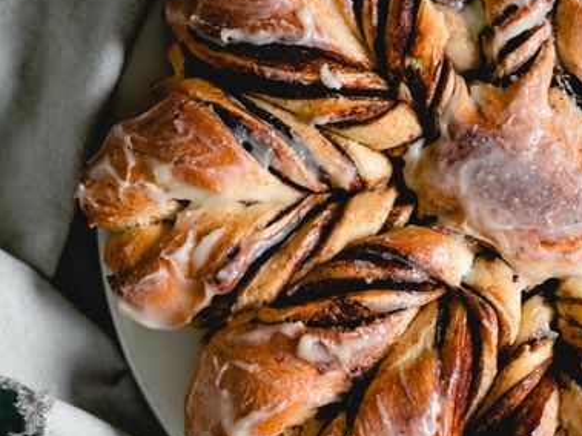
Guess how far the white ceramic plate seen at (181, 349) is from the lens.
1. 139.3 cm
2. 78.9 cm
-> 2.
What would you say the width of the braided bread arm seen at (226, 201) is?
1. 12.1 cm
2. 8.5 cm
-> 2.
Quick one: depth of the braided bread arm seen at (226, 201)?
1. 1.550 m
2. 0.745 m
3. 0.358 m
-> 2.
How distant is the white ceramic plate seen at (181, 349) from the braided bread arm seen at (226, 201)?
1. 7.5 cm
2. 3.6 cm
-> 1.
